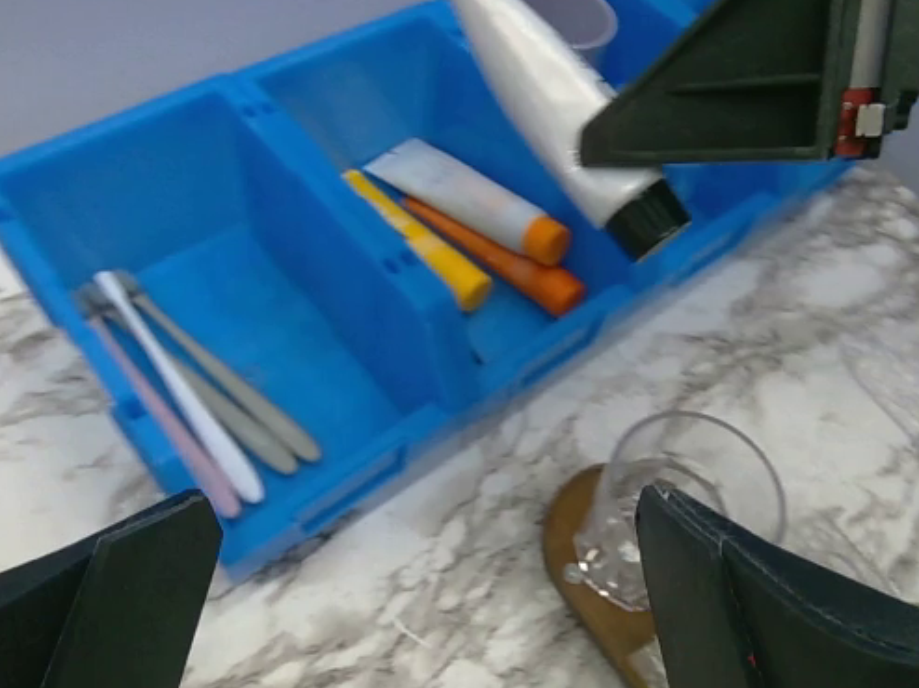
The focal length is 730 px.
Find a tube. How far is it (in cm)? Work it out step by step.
Pixel: (547, 88)
Endpoints: (516, 125), (592, 69)
Size in pixels = √((592 - 516)² + (125 - 69)²) = 94 px
Real size ≈ 3.3 cm
Distance = focal length · real size / size in pixels = 730 · 3.3 / 94 = 25.6 cm
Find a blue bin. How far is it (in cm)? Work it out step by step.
Pixel: (207, 190)
Endpoints: (315, 45), (536, 381)
Size in pixels = √((536 - 315)² + (381 - 45)²) = 402 px
Real size ≈ 24.7 cm
Distance = focal length · real size / size in pixels = 730 · 24.7 / 402 = 44.9 cm
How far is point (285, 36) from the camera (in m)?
0.586
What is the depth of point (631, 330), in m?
0.514
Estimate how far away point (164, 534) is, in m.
0.123
